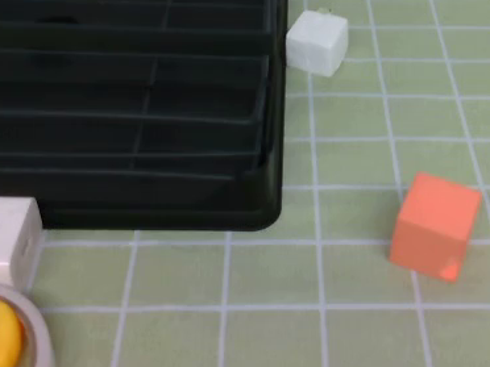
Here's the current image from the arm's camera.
| the white cube at (x=316, y=42) / the orange cube at (x=436, y=224) distance | 17.1cm |
| the orange cube at (x=436, y=224) width estimate | 3.5cm |
| real length of the orange cube at (x=436, y=224) | 5.0cm |
| depth of the white cube at (x=316, y=42) | 51.5cm |
| depth of the orange cube at (x=436, y=224) | 38.6cm |
